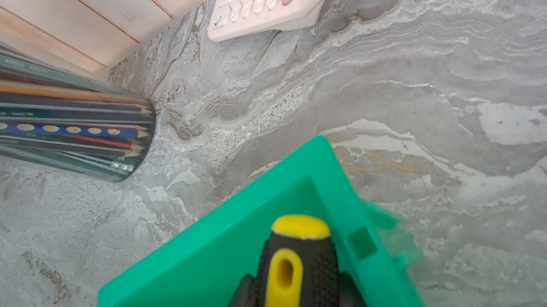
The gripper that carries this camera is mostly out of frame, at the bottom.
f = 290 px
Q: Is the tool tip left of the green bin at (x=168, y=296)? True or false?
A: false
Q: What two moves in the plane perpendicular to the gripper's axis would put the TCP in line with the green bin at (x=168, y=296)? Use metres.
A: left: 0.056 metres; down: 0.027 metres
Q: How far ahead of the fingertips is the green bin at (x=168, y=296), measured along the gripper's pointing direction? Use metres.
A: 0.016 metres
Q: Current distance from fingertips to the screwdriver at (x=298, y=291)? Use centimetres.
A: 2.1 centimetres
